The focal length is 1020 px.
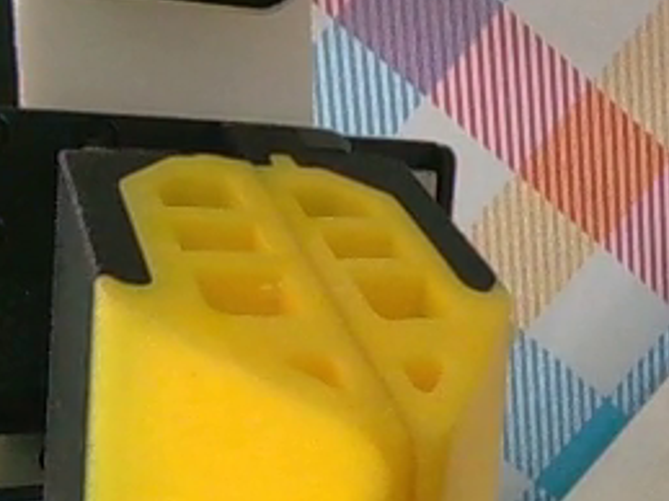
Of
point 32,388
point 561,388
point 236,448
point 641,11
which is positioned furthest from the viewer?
point 561,388

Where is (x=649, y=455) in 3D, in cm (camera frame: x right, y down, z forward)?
(20.9, 13.5, 66.7)

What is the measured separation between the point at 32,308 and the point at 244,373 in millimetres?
68

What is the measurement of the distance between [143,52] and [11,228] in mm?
33

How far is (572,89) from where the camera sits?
2.409 ft

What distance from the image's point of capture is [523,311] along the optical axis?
2.521 feet

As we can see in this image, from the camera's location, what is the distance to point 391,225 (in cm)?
13.2

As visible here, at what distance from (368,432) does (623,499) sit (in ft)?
2.001

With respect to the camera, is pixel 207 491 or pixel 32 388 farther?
pixel 32 388

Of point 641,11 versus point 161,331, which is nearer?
point 161,331

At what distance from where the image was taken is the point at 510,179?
0.746 m

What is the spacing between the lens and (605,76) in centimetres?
73.3

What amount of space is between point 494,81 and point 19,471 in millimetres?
608

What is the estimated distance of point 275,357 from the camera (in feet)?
0.333

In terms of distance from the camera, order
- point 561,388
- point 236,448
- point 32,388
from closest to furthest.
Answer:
point 236,448, point 32,388, point 561,388

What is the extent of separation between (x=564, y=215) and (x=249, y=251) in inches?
25.87

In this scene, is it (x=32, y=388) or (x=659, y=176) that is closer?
(x=32, y=388)

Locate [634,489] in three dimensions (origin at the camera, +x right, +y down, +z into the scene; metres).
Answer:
(0.195, 0.155, 0.657)

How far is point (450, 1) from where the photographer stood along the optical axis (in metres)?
0.716

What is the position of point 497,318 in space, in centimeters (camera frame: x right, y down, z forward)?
(1.9, 0.8, 11.6)

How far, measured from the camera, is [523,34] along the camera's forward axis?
724 millimetres

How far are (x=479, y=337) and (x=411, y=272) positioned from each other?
1.4 centimetres

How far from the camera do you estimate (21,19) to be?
0.153m
